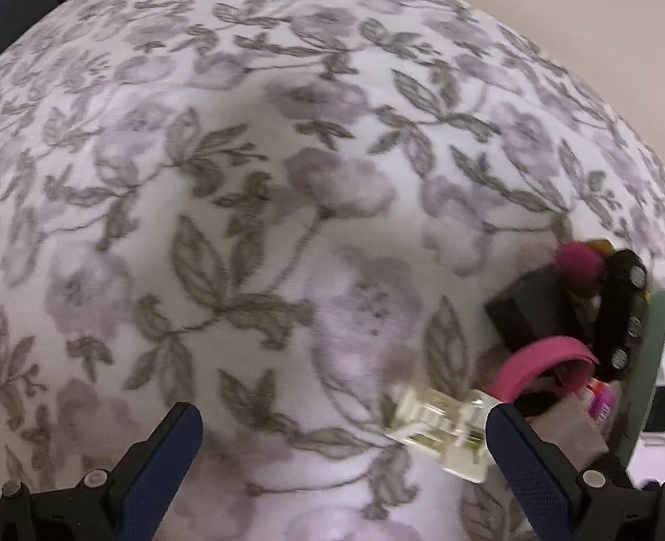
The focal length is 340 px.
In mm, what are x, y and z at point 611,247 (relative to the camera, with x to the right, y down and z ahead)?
(170, -20, 160)

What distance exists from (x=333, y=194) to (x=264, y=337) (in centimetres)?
9.0

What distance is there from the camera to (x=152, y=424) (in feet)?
0.483

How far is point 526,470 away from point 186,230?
0.634 ft

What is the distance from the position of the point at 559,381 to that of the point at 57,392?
297 millimetres

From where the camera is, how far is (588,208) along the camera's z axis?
217mm

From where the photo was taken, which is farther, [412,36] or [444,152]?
[412,36]

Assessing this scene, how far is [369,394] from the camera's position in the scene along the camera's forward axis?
16.3 centimetres

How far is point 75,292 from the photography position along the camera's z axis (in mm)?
165

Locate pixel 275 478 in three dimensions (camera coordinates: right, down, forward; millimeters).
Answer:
(-29, 101, 145)

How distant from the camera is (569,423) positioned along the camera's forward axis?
125mm

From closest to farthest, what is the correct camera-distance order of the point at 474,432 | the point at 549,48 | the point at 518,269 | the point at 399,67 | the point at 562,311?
1. the point at 474,432
2. the point at 562,311
3. the point at 518,269
4. the point at 399,67
5. the point at 549,48

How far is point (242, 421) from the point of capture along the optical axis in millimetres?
153

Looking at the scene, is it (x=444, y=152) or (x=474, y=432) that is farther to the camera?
(x=444, y=152)

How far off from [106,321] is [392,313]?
0.526 ft

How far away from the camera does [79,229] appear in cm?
17.8

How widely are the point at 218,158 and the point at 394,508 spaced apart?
226 millimetres

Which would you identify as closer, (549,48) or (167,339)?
(167,339)

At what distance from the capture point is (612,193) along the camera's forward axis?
227 mm

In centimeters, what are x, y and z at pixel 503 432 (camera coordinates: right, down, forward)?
(5.4, 4.9, 8.9)

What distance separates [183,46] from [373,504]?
14.73 inches

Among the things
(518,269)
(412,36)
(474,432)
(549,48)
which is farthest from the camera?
(549,48)

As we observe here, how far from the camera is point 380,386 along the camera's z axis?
164mm
